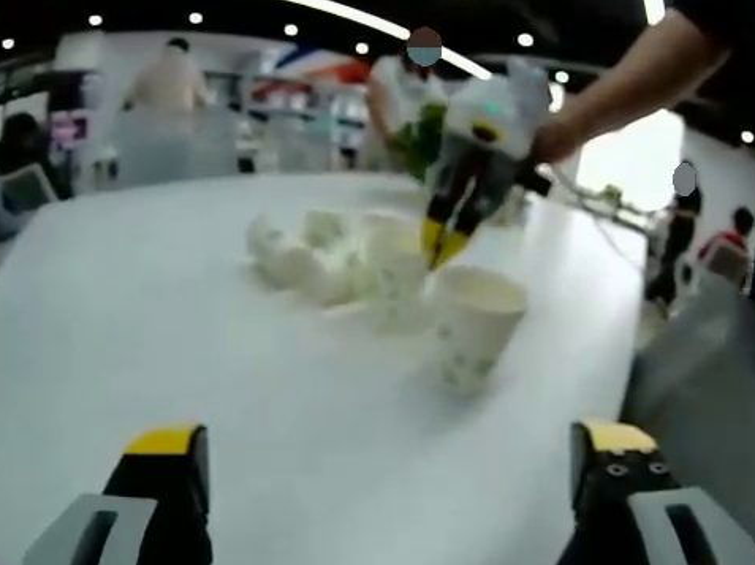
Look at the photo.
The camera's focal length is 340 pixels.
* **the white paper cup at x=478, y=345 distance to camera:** 23.0 centimetres
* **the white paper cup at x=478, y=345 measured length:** 9.5 centimetres
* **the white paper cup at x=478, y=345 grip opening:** 6.2 centimetres
